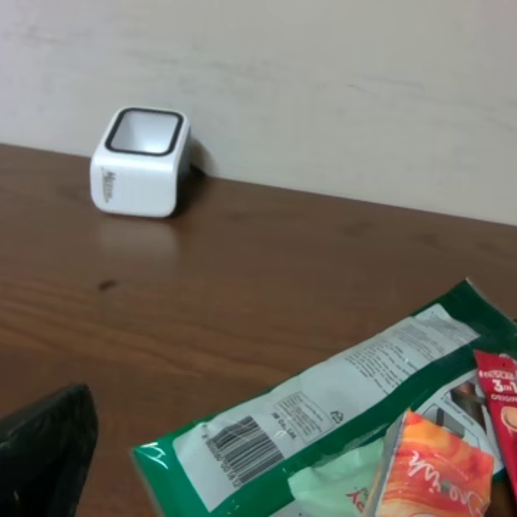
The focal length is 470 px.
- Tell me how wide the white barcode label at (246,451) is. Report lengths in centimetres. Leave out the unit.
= 2.9
